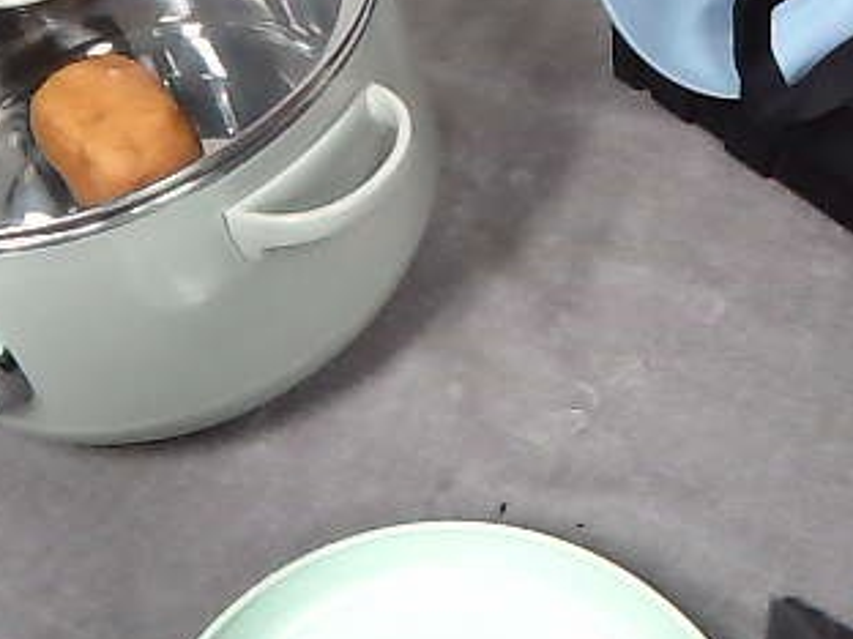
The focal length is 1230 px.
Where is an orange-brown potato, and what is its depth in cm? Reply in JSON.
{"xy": [107, 124], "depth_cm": 47.9}
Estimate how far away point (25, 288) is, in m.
0.408
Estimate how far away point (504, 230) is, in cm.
53.0
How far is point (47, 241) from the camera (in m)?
0.396
